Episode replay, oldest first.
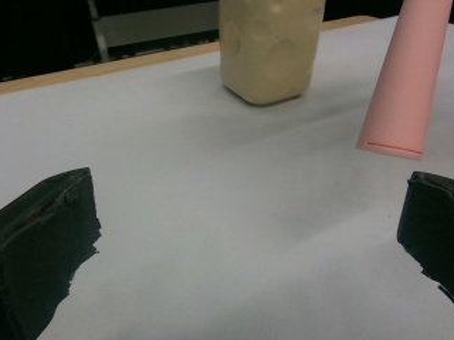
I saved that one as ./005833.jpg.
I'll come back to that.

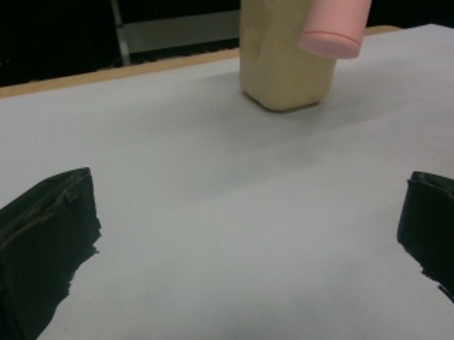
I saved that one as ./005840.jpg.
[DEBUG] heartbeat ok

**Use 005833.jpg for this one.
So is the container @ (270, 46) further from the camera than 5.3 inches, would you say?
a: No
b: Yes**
b

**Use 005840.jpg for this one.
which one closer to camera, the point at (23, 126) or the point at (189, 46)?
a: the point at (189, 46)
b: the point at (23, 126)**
b

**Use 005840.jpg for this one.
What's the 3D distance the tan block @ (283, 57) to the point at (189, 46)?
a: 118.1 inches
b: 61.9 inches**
b

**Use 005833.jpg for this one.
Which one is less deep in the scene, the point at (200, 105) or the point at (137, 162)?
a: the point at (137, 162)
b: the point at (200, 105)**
a

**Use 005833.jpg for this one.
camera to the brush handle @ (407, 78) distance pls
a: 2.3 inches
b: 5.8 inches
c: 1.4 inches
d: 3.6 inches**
b

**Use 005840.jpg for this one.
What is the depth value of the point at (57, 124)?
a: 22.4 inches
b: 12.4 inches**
b

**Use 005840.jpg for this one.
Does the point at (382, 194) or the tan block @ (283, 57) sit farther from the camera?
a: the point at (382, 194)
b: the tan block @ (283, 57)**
b

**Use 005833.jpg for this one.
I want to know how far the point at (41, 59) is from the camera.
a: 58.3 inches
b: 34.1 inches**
a

